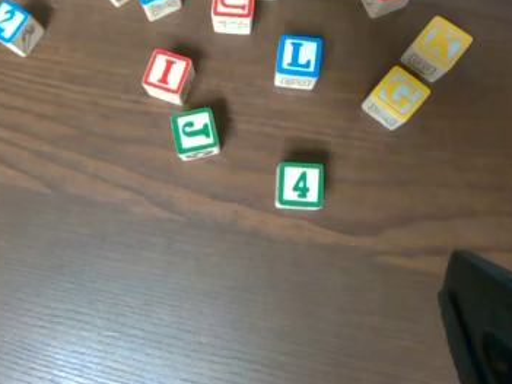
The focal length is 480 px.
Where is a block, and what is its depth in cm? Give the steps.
Pixel: (397, 98)
Endpoints: (378, 120), (414, 77)
Span in the image = √((414 - 378)² + (120 - 77)²) = 56 px
Real span ≈ 3.8 cm
Depth = focal length · real span / span in the image = 480 · 3.8 / 56 = 32.6 cm
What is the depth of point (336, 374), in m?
0.32
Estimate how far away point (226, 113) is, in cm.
37.0
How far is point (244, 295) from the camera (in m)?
0.34
